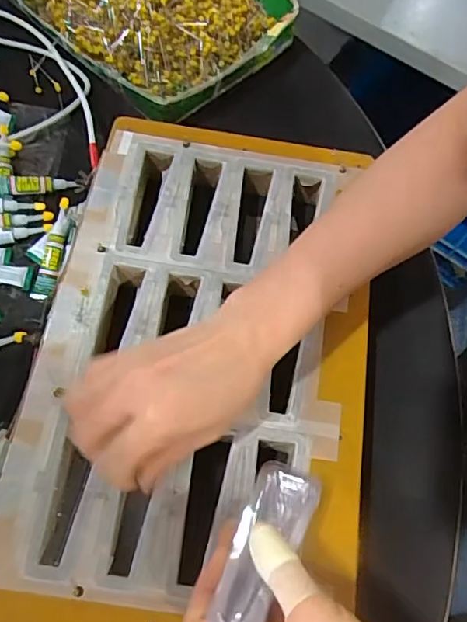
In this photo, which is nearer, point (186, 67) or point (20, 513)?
point (20, 513)

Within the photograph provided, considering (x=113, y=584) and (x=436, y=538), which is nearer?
(x=113, y=584)

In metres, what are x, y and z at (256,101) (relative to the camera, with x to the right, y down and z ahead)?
(0.024, -0.211, 0.539)

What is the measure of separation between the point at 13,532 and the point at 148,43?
1.469ft

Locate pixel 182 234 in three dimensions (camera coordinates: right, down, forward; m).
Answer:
(-0.039, -0.059, 0.417)

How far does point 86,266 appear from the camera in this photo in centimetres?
39.9

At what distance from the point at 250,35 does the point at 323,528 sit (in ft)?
1.562

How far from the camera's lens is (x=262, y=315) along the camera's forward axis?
31.3cm

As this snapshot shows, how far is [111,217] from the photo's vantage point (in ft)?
1.377

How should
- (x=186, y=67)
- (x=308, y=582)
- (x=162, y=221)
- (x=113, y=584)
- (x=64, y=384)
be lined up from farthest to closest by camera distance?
1. (x=186, y=67)
2. (x=162, y=221)
3. (x=64, y=384)
4. (x=113, y=584)
5. (x=308, y=582)

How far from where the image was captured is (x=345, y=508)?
0.330m

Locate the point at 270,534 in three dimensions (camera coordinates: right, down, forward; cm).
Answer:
(2.0, 11.7, 27.1)

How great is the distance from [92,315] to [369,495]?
0.238 metres

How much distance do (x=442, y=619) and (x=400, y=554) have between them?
4.8 cm

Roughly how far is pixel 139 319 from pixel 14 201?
16.6cm

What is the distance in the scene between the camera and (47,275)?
1.401 ft

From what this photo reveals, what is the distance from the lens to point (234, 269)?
0.406 metres

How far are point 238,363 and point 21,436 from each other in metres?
0.154

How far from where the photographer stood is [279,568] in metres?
0.254

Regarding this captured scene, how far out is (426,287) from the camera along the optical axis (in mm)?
452

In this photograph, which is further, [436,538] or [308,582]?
[436,538]

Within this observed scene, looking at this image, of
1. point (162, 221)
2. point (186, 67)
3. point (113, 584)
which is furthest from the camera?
point (186, 67)

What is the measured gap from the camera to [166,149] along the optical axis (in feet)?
1.490
